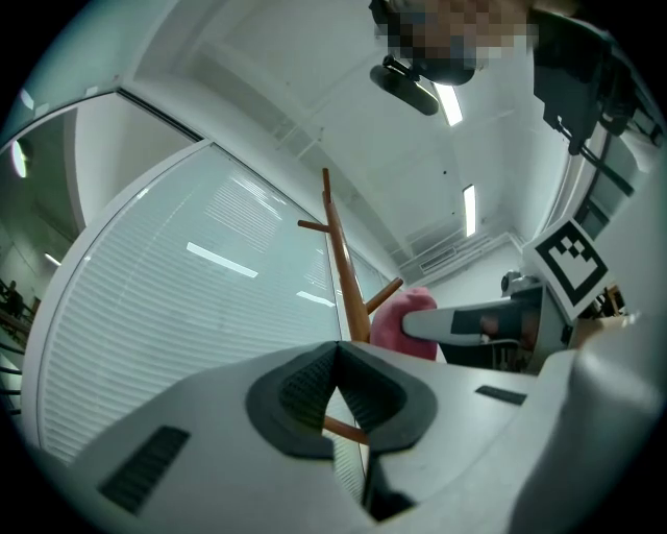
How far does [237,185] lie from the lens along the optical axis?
2.329ft

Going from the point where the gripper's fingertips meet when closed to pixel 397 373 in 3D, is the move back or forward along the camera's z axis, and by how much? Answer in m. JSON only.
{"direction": "back", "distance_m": 0.046}

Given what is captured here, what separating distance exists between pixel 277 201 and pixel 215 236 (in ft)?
1.766

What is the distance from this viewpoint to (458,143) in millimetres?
1542

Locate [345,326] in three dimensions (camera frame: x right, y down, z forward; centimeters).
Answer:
(6.1, 34.3, 85.4)

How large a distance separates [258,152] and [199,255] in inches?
41.28

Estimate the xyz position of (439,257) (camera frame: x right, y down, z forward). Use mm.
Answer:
(2308, -206, 3101)

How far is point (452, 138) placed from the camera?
58.86 inches

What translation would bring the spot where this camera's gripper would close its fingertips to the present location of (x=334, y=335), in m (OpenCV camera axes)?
(-0.012, 0.293, 0.641)

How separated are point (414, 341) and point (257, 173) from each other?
1.166 metres

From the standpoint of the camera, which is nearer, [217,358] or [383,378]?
[383,378]

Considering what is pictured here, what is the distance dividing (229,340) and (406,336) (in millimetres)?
484

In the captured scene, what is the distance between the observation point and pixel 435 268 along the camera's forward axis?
3121mm

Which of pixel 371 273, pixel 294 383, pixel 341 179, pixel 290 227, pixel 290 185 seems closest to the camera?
pixel 294 383

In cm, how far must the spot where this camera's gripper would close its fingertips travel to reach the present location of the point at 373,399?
4.8

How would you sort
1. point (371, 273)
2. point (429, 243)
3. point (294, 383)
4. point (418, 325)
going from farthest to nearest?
point (429, 243)
point (371, 273)
point (418, 325)
point (294, 383)

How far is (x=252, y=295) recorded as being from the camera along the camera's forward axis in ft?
1.743

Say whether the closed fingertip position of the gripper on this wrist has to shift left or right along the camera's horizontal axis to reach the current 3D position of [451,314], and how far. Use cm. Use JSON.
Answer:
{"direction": "right", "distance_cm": 9.4}

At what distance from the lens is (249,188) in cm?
78.0

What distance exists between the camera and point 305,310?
0.700 meters

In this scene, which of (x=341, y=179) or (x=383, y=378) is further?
(x=341, y=179)

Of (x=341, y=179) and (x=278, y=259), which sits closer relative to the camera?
(x=278, y=259)

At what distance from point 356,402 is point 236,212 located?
2.626 feet

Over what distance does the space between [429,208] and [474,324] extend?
2992 mm

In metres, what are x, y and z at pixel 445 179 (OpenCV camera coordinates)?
(1.767, -1.383, 2.019)

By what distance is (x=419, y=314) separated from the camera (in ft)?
0.469

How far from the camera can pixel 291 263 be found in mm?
777
